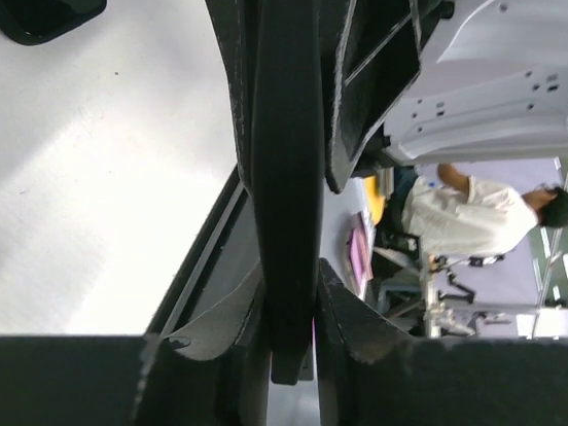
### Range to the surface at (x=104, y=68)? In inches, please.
10.7in.

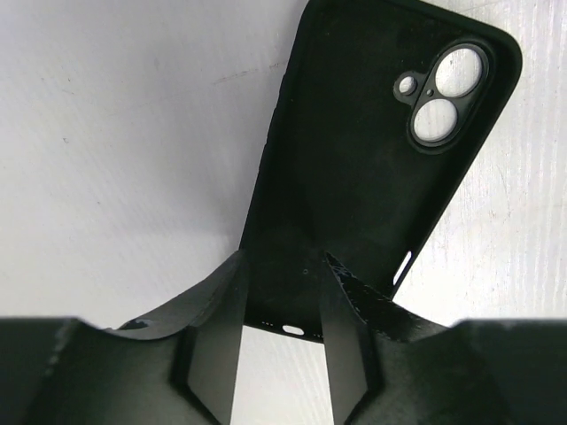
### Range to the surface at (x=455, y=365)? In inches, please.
1.5in.

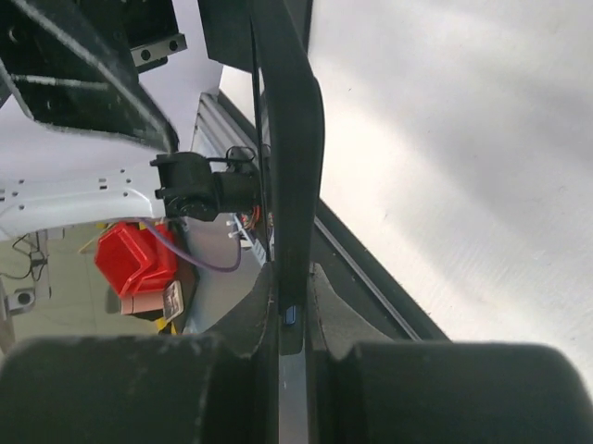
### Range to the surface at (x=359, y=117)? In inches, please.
14.8in.

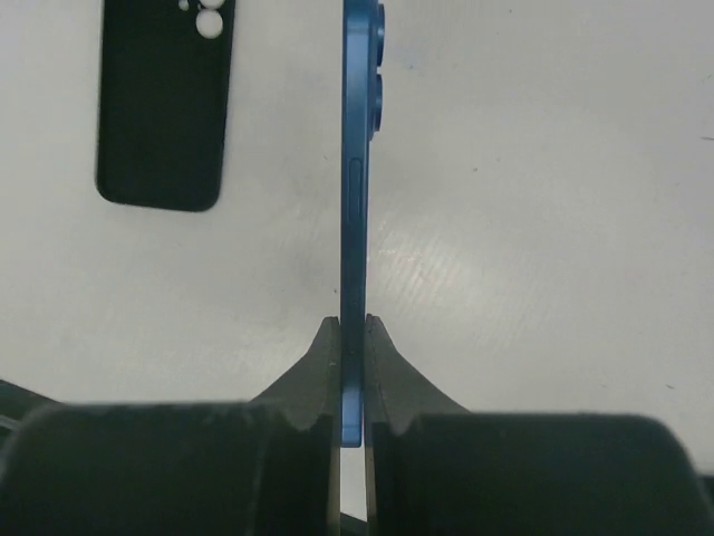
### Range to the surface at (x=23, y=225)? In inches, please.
10.8in.

